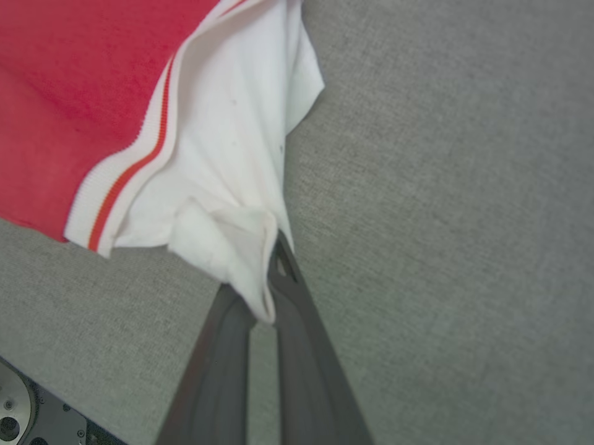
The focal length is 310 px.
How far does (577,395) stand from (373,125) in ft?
0.51

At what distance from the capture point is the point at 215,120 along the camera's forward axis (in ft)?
0.41

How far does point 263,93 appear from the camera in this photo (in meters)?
0.13

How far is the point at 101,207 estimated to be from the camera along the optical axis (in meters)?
0.12

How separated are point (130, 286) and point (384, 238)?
0.382ft

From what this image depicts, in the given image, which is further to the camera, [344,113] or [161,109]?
[344,113]

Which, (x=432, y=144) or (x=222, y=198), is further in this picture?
(x=432, y=144)

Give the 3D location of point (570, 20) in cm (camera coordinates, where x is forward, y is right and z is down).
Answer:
(17.2, 14.9, -11.1)

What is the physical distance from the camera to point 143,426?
125mm

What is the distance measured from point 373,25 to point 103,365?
20.5cm

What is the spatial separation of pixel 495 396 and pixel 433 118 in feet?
0.42

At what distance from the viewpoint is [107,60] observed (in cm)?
12.3

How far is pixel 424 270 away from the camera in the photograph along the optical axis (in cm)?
14.3

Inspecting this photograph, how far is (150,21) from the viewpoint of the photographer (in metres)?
0.13

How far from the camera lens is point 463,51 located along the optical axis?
157 mm

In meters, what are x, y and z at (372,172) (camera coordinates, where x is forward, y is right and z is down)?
(0.143, 0.034, -0.023)

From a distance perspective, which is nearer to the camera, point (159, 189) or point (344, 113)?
point (159, 189)

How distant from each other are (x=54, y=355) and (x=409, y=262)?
169 mm

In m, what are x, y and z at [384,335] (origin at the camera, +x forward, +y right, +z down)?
(0.139, 0.038, 0.050)

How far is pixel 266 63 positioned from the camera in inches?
5.01

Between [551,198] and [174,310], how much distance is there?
18.3cm
